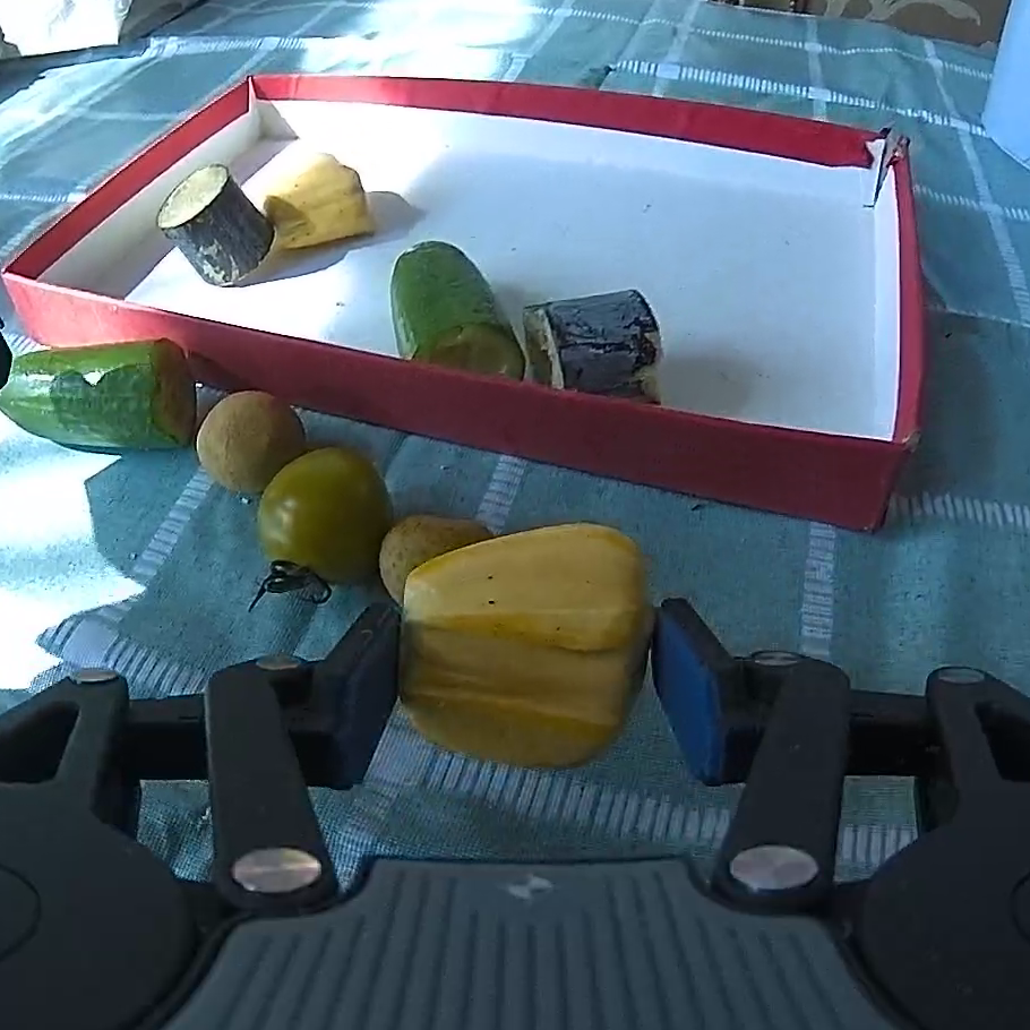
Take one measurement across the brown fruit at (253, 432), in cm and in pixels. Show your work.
Real size ≈ 3.0 cm
Edges: (210, 476), (285, 401)
Apparent size = √((285 - 210)² + (476 - 401)²) = 106 px
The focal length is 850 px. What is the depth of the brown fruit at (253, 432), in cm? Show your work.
Distance = focal length · real size / apparent size = 850 · 3.0 / 106 = 24.1 cm
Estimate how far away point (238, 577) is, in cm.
21.7
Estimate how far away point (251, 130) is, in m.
0.404
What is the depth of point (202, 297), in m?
0.306
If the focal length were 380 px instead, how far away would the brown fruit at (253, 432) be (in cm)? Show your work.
Distance = focal length · real size / apparent size = 380 · 3.0 / 106 = 10.8 cm
